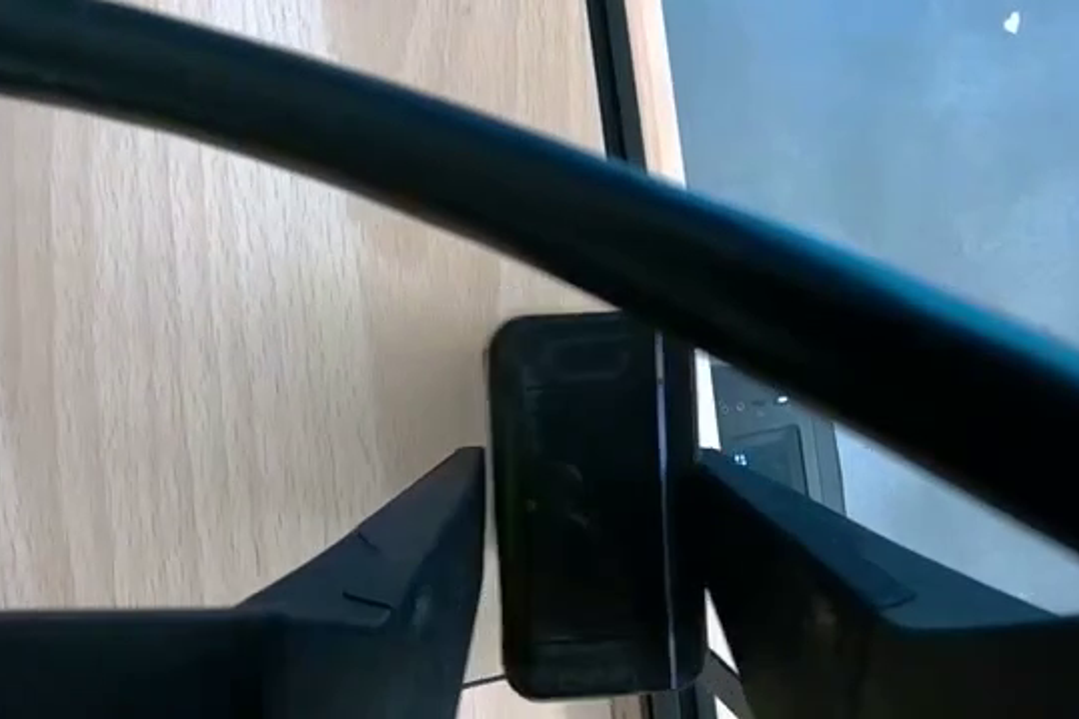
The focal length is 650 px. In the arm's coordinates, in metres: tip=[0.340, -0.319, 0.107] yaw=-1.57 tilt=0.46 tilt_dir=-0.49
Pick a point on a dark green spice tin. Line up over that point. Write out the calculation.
Dark green spice tin: pixel (577, 499)
Where the gripper would land: (594, 473)
Offset right in the image ≈ -0.008 m
Offset up in the image ≈ -0.002 m
Image right, in the arm's axes = (cos(yaw), sin(yaw)) = (cos(-1.57), sin(-1.57)) = (0.001, -1.000)
Image up, in the arm's axes = (-sin(yaw), cos(yaw)) = (1.000, 0.001)
Move = offset right × image right + offset up × image up = -0.008 × (0.001, -1.000) + (-0.002) × (1.000, 0.001) = (-0.002, 0.008) m
Target = tip + move = (0.340, -0.319) + (-0.002, 0.008) = (0.338, -0.311) m
Distance to move = √((-0.002)² + 0.008²) = 0.008 m
Already lined up (within 0.02 m)? 0.008 < 0.02, so yes
